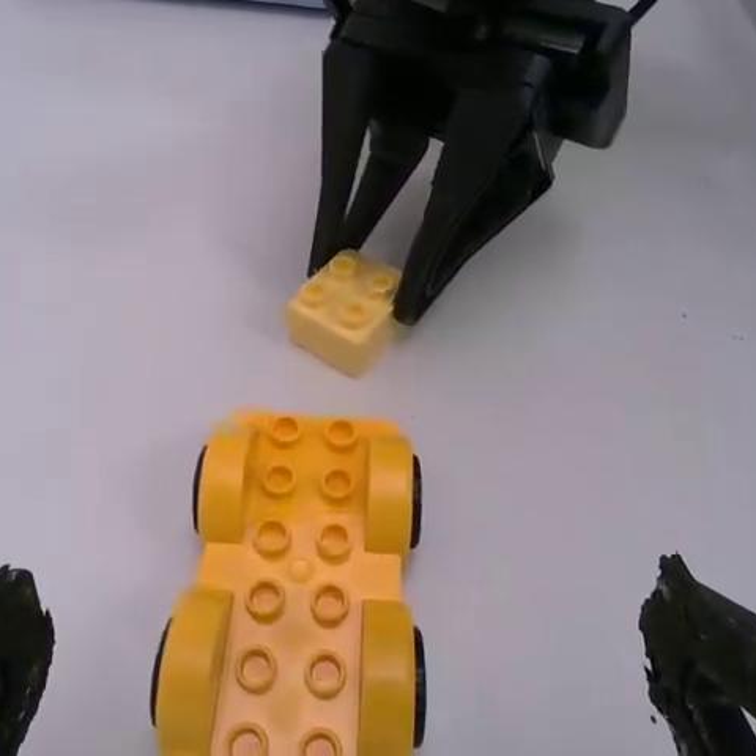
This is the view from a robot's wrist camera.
Looking at this photo, what's the depth of the small yellow block at (339,315)? Answer in metres.
0.206 m
In the wrist cam, what up/down offset separates the end effector's pointing axis from the small yellow block at (339,315)? Answer in metres.
up by 0.002 m
